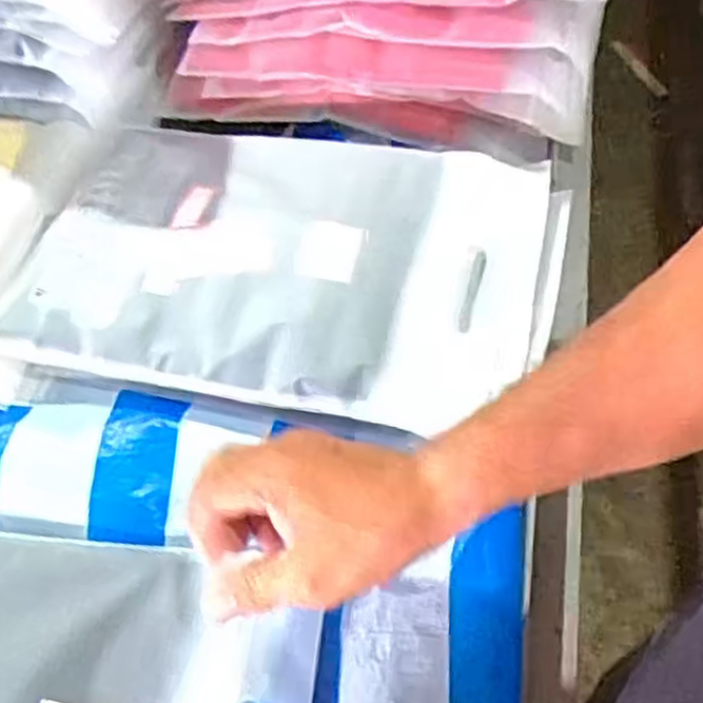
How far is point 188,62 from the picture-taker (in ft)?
2.289

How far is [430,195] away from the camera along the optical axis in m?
0.610

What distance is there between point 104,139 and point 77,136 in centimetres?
2.2

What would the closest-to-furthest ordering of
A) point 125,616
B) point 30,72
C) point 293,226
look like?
point 125,616, point 293,226, point 30,72

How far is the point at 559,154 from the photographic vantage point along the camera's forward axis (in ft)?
2.354

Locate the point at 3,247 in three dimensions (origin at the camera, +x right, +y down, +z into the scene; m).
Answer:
(-0.263, -0.079, 0.615)

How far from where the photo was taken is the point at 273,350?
0.541m

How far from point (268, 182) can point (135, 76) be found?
0.624 feet

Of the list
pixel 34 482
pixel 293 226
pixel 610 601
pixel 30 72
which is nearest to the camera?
pixel 34 482

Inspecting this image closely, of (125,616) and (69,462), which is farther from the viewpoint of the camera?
(69,462)

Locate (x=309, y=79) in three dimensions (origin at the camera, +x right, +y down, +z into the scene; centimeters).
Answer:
(-3.6, -23.1, 69.5)

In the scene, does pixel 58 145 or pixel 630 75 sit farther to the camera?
pixel 630 75

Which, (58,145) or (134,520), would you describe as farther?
(58,145)

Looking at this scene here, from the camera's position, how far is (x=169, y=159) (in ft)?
2.140

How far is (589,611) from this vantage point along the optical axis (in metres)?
1.322

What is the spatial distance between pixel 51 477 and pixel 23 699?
139mm

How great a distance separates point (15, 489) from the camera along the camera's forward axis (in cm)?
53.7

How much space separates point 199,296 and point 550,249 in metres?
0.275

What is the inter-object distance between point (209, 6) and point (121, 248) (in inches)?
9.30

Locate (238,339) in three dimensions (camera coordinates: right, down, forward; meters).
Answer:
(-0.078, -0.008, 0.560)

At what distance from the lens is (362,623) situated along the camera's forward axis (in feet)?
1.539

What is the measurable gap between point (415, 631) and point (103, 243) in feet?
1.187

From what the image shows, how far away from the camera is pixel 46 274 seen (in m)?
0.603
